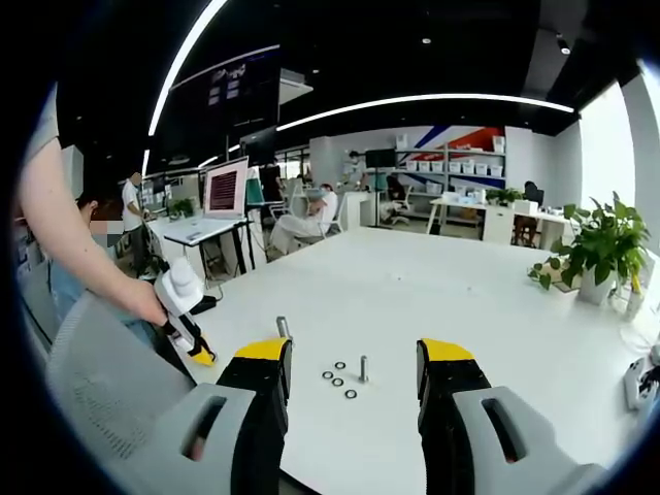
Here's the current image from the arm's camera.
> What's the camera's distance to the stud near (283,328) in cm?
36.7
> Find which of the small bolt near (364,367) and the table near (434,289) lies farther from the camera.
table
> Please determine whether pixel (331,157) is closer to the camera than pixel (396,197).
no
